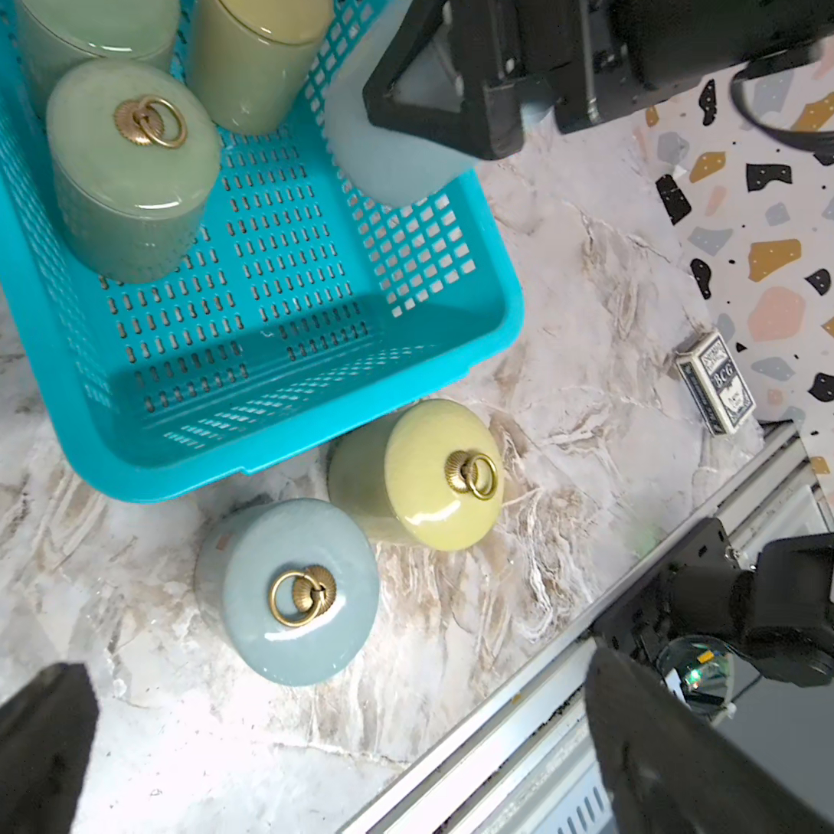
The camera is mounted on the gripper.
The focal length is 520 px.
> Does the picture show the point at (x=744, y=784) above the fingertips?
no
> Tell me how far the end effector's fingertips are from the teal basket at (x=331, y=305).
300 millimetres
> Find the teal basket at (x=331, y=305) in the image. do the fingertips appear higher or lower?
lower
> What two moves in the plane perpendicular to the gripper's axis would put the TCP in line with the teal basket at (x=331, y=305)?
left: 7 millimetres, then down: 30 millimetres
